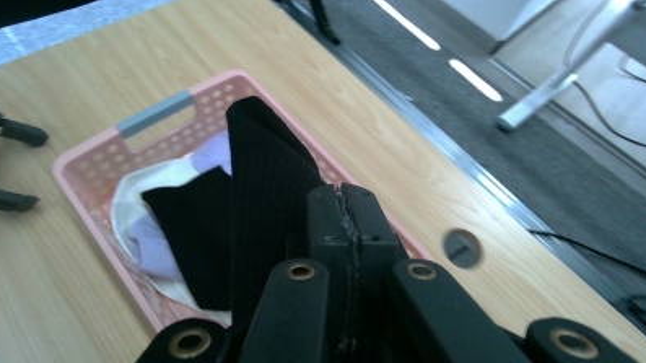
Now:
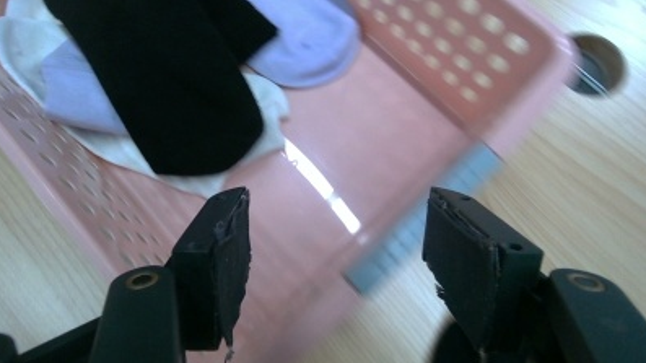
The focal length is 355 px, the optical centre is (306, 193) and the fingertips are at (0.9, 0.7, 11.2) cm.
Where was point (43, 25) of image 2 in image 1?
[134, 204]
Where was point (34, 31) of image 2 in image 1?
[128, 207]
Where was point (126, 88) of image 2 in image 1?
[186, 251]
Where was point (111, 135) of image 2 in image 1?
[170, 280]
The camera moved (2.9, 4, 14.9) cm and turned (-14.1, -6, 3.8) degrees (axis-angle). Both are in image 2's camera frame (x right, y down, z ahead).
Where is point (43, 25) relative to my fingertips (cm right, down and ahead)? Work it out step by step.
Match in image 1: (134, 204)
Lens distortion: small
With the camera's turn undone = (134, 204) rotated by (14.1, 6, -3.8) degrees = (173, 127)
Shift in x = 173 - 43 = 130 px
Pixels from centre = 173 - 306 = -133 px
Depth = (focal length × move right - pixels from centre × move ahead) / shift = (355 × 2.9 - (-133) × 14.9) / 130 = (1029.5 - (-1981.7)) / 130 = 3011.2 / 130 = 23.2 cm
Right of the camera ≈ -17.4 cm
Down from the camera ≈ -11.1 cm
Offset = (right, down, depth) - fingertips = (-17.4, -11.1, 23.2) - (0.9, 0.7, 11.2) = (-18.3, -11.8, 12.0) cm
Is that point where the fingertips would close? no
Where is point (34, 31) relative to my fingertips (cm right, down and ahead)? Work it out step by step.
Match in image 1: (128, 207)
Lens distortion: small
With the camera's turn undone = (128, 207) rotated by (14.1, 6, -3.8) degrees = (168, 130)
Shift in x = 168 - 34 = 134 px
Pixels from centre = 168 - 306 = -138 px
Depth = (focal length × move right - pixels from centre × move ahead) / shift = (355 × 2.9 - (-138) × 14.9) / 134 = (1029.5 - (-2056.2)) / 134 = 3085.7 / 134 = 23.0 cm
Right of the camera ≈ -17.8 cm
Down from the camera ≈ -10.6 cm
Offset = (right, down, depth) - fingertips = (-17.8, -10.6, 23.0) - (0.9, 0.7, 11.2) = (-18.7, -11.3, 11.8) cm
Is that point where the fingertips would close? no
